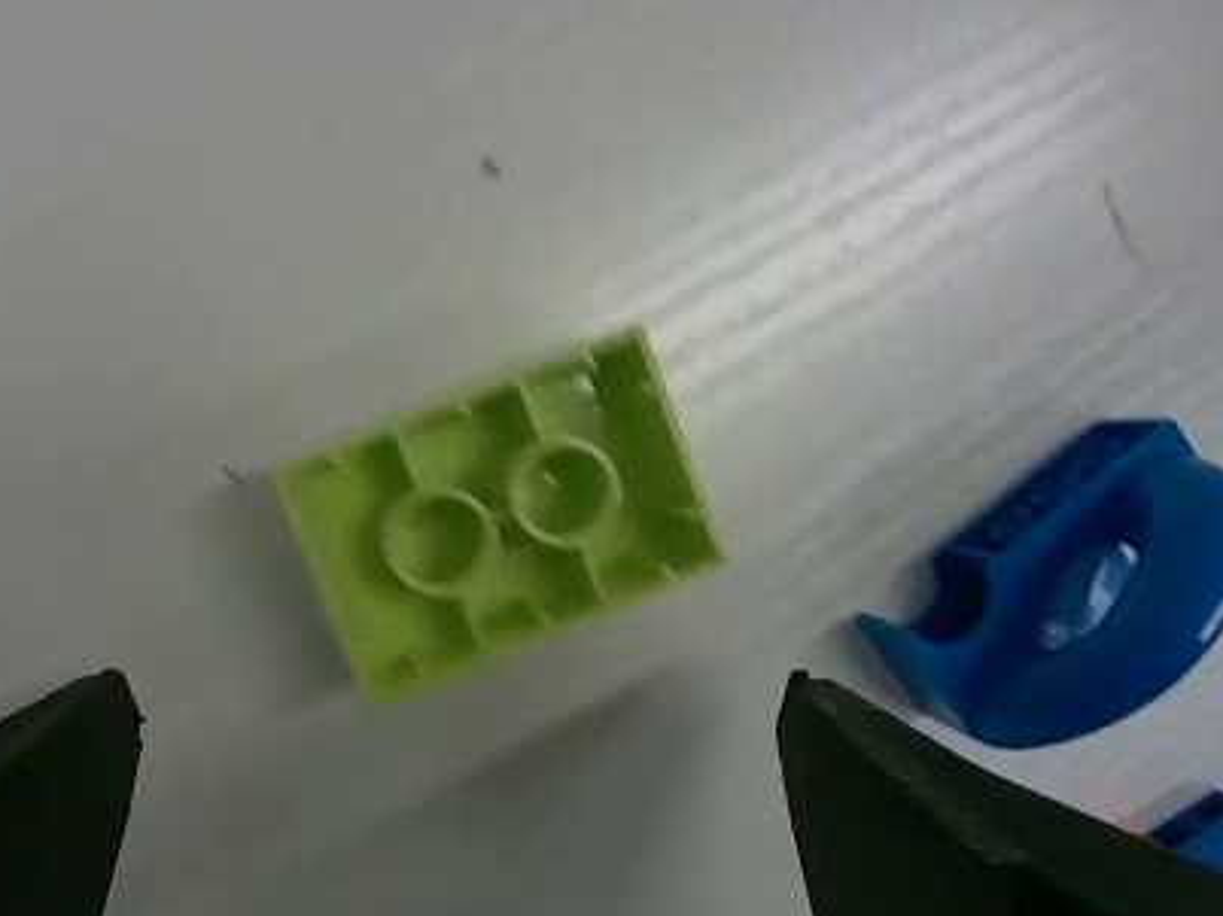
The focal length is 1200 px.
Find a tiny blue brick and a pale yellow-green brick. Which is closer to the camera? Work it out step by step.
Tiny blue brick: pixel (1206, 829), depth ≈ 17.8 cm
Pale yellow-green brick: pixel (497, 552), depth ≈ 14.6 cm
Comparison: 14.6 < 17.8
Closer: pale yellow-green brick
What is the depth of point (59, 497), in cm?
15.6
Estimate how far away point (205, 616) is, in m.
0.160
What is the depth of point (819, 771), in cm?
13.4
